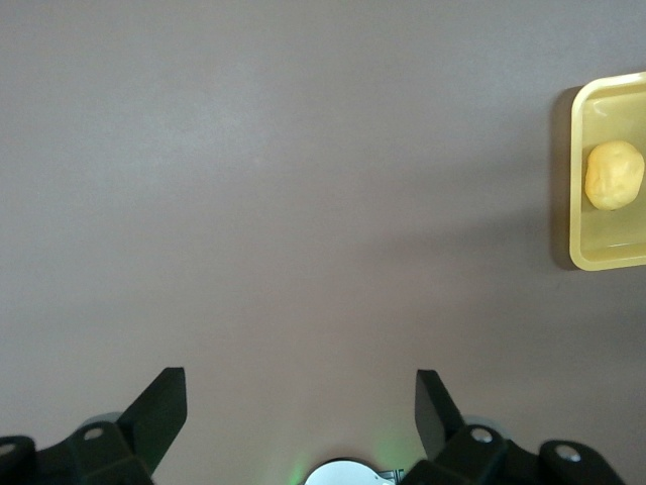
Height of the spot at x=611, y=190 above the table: 4.4 cm
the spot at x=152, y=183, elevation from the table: 0.0 cm
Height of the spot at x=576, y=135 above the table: 2.1 cm
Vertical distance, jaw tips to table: 42.8 cm
